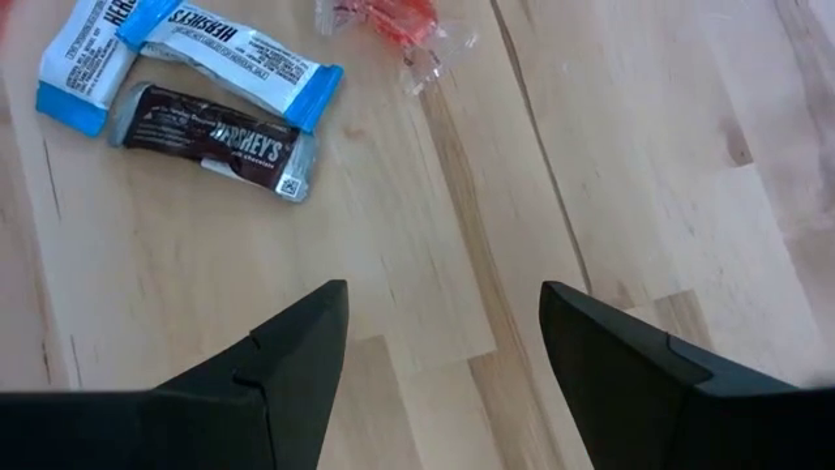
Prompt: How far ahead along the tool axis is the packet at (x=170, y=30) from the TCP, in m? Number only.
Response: 0.096

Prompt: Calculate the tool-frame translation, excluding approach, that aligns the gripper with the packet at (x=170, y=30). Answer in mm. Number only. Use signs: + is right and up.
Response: [-112, 72]

